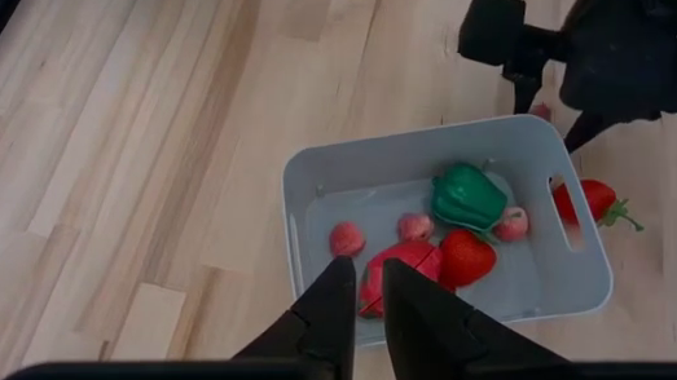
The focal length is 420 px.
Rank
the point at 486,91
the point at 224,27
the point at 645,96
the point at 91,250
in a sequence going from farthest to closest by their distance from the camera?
the point at 224,27, the point at 486,91, the point at 91,250, the point at 645,96

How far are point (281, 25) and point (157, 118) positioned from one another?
0.159m

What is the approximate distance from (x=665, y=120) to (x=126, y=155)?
499 mm

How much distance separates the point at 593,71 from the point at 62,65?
47.4 centimetres

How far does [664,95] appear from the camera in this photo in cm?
24.7

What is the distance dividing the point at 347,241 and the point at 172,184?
0.553 ft

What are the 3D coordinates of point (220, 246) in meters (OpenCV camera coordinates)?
(-0.100, 0.048, 0.351)

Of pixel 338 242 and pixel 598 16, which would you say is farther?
pixel 338 242

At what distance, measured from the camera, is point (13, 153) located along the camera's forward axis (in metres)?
0.390

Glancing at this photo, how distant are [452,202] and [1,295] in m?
0.379

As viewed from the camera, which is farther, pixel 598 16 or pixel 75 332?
pixel 75 332

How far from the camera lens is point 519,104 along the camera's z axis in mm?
340

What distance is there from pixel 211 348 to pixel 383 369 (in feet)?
0.442

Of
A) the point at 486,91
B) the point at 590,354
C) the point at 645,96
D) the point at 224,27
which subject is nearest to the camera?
the point at 645,96

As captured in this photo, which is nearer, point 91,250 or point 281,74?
point 91,250

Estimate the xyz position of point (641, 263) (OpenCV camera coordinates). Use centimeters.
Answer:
(24.5, 5.9, 33.9)

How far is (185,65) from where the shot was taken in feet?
1.389

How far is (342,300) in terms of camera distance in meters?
0.078

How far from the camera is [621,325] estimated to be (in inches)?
12.66

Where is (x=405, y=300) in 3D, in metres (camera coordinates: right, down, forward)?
(0.013, 0.022, 0.082)

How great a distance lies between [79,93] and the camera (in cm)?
41.4

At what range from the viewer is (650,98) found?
0.250 m

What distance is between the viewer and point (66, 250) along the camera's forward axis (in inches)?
13.91
